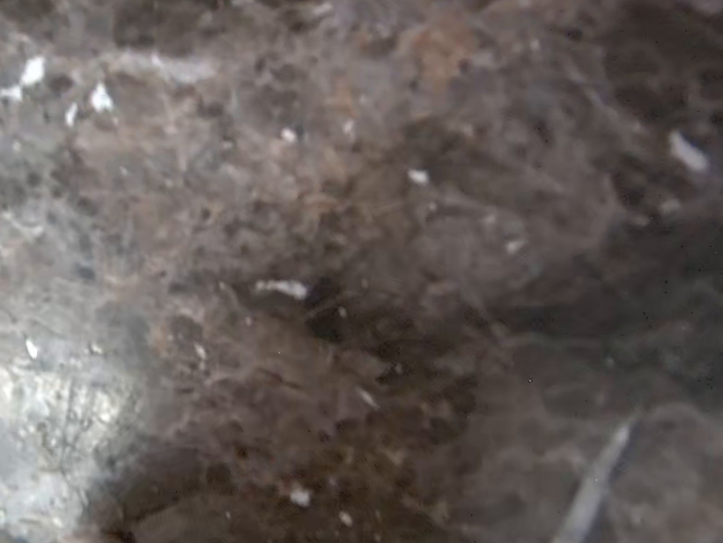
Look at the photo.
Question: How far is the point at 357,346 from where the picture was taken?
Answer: about 3.9 inches

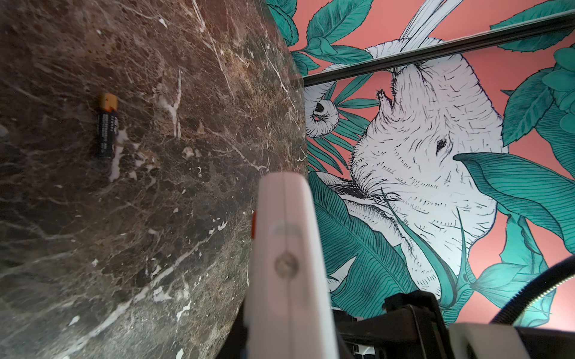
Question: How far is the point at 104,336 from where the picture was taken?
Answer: about 5.5 inches

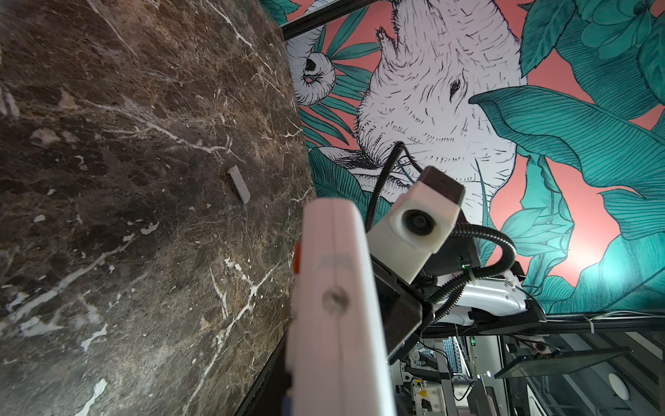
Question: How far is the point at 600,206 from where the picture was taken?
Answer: about 24.8 inches

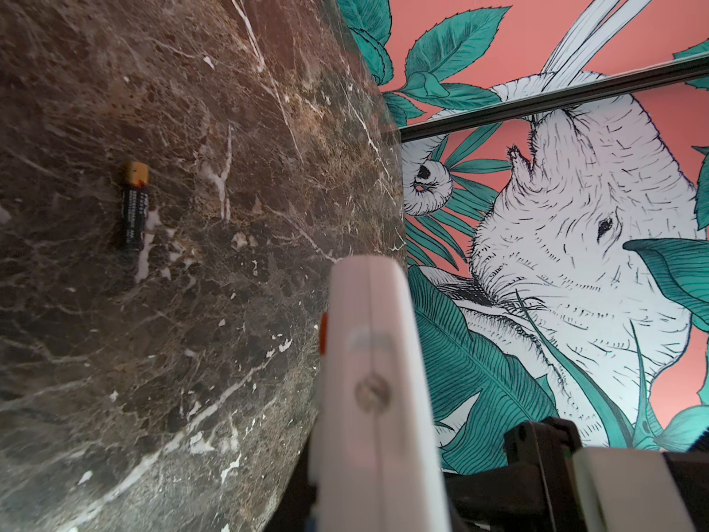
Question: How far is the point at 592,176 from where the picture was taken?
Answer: about 28.2 inches

